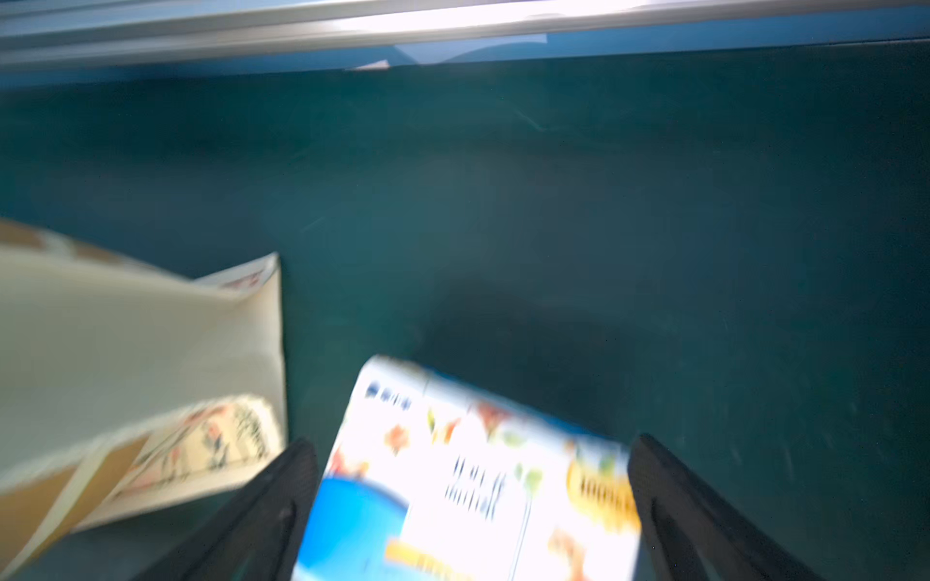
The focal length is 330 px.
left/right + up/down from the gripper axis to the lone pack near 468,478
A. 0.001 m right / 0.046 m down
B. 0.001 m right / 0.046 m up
A
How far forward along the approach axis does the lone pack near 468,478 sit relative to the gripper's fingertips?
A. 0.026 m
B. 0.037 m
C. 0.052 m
A
